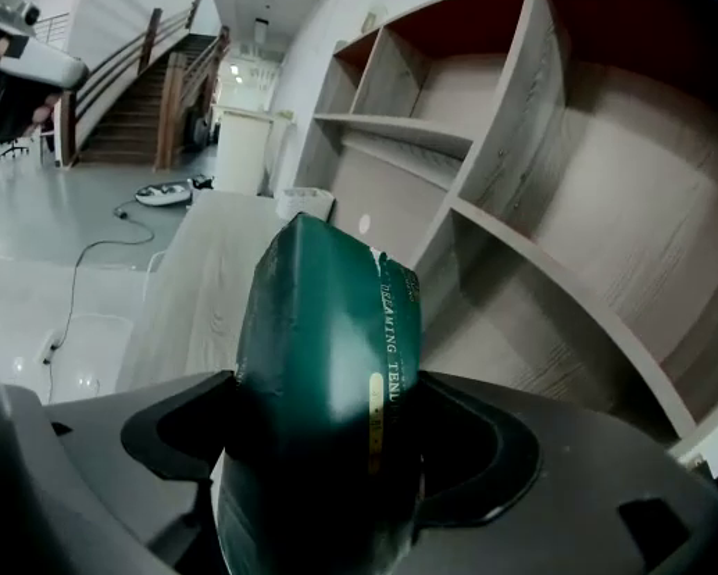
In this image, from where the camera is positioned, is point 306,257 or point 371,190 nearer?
point 306,257

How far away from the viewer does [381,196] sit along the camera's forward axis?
18.87 inches

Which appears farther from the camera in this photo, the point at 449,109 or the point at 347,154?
the point at 347,154

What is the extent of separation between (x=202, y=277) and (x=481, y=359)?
1.593 ft

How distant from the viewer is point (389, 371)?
10.0 cm

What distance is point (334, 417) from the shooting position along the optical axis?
81 millimetres

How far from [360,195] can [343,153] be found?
22.2 centimetres

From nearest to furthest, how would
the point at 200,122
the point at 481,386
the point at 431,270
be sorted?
the point at 481,386 < the point at 431,270 < the point at 200,122

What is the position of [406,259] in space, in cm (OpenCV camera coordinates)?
(9.5, -5.6, 41.7)

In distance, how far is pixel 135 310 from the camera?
54.7 centimetres

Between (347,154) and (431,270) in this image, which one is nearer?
(431,270)

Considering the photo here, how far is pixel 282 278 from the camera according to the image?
10.0 centimetres

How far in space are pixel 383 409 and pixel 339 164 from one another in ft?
2.448

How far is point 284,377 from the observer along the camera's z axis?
0.081 m

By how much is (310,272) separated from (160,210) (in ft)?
5.735

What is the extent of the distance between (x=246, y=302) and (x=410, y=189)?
0.385 meters

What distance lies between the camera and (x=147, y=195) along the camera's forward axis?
0.965 metres

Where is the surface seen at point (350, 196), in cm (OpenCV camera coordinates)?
(-2.1, -27.5, 59.8)

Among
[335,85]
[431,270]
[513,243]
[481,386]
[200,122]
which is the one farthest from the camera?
[200,122]

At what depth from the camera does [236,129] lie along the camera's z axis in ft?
2.936

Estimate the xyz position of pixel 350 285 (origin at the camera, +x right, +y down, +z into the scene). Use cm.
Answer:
(-0.4, -0.1, 10.3)

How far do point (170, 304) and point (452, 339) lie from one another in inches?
17.93

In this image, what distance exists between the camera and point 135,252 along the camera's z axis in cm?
71.0
